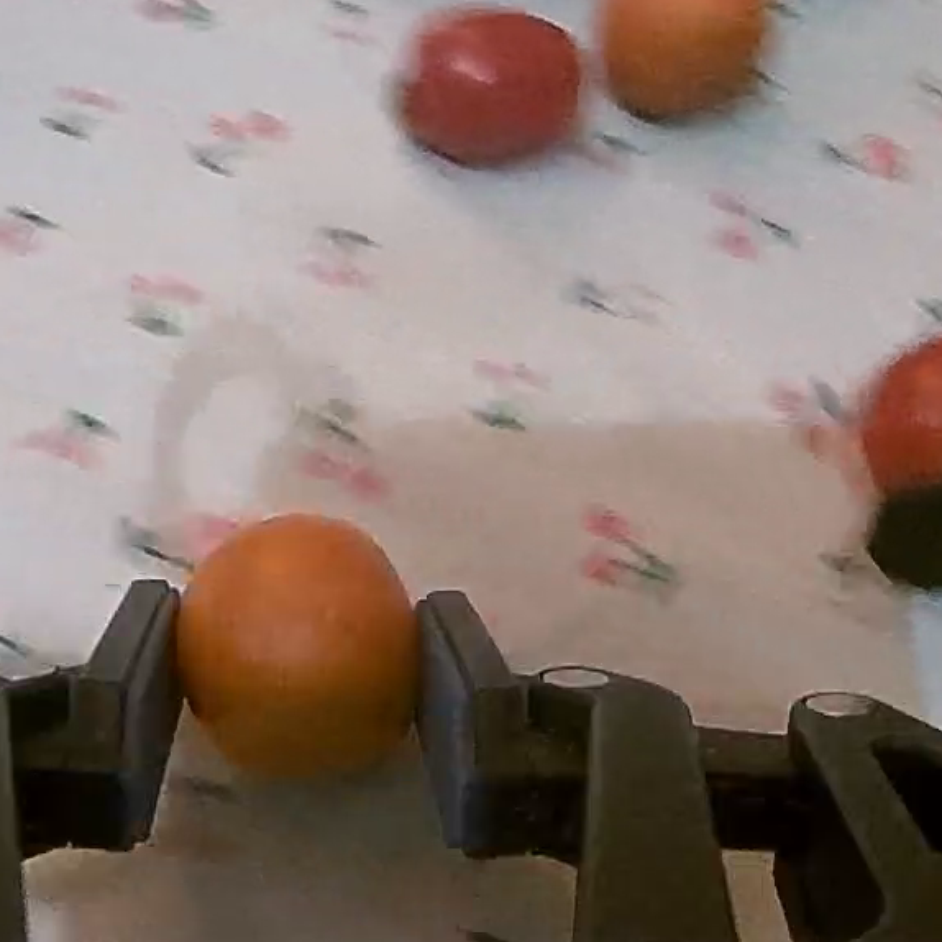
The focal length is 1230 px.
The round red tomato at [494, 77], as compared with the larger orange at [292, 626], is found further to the right in the image.
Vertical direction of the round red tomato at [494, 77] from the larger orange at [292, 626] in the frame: up
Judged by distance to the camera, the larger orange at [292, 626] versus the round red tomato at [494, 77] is closer.
